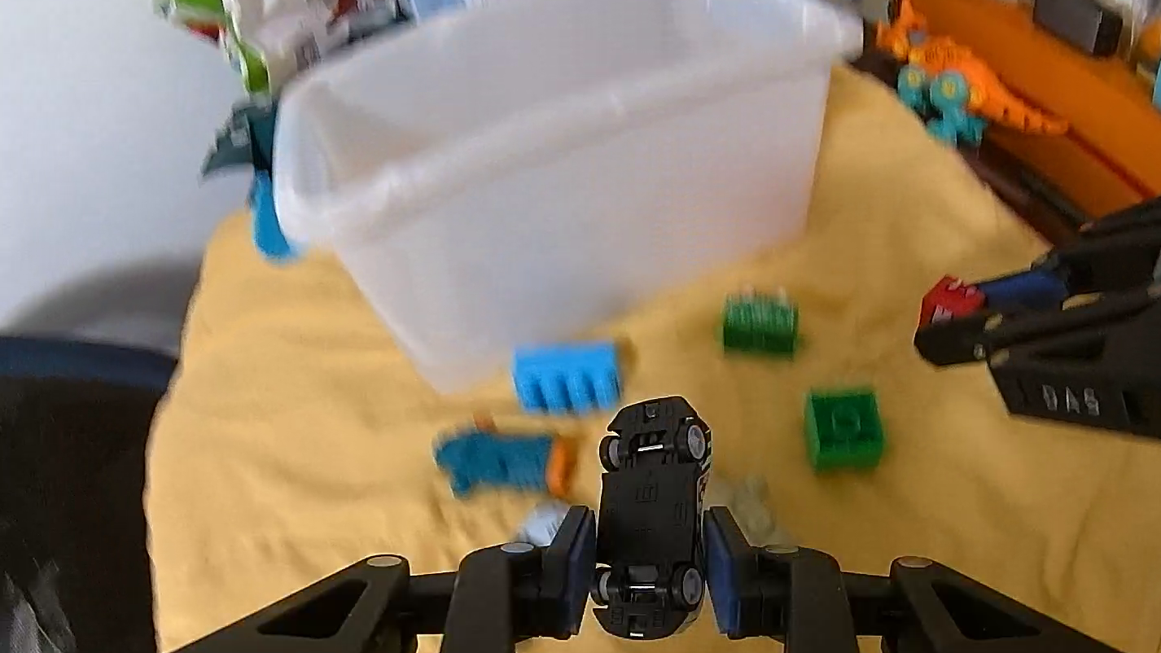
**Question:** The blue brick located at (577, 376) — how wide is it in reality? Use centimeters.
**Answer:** Just about 3 cm.

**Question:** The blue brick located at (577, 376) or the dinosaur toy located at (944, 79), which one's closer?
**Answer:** The closer one is the blue brick.

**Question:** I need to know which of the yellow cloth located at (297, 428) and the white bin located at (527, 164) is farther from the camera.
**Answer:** The yellow cloth is further.

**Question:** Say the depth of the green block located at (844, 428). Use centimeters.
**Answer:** Depth: 25 cm.

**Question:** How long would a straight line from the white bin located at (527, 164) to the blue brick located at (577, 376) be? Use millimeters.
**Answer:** Approximately 97 mm.

